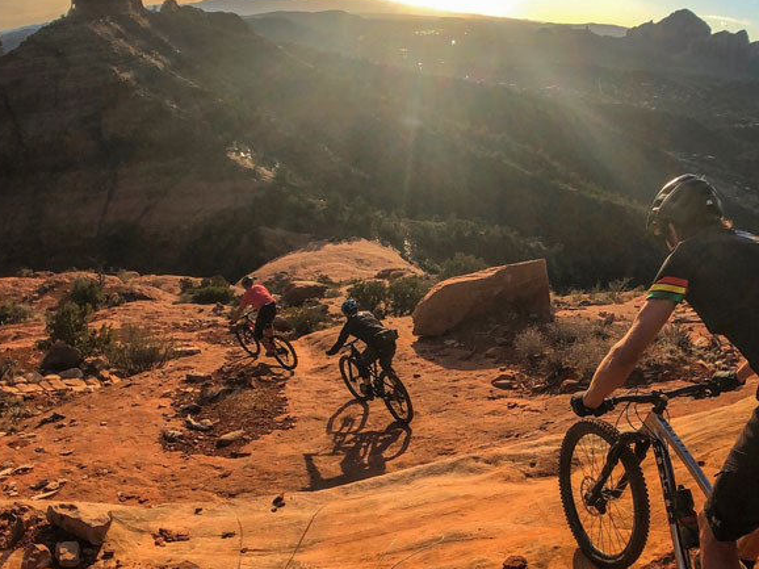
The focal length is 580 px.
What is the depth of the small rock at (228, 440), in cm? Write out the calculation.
Edges: (215, 443), (245, 435)
True size ≈ 42.3 cm
Size in pixels = √((245 − 215)² + (443 − 435)²) = 31 px
Depth = focal length × true size ÷ size in pixels = 580 × 42.3 ÷ 31 = 791.4 cm
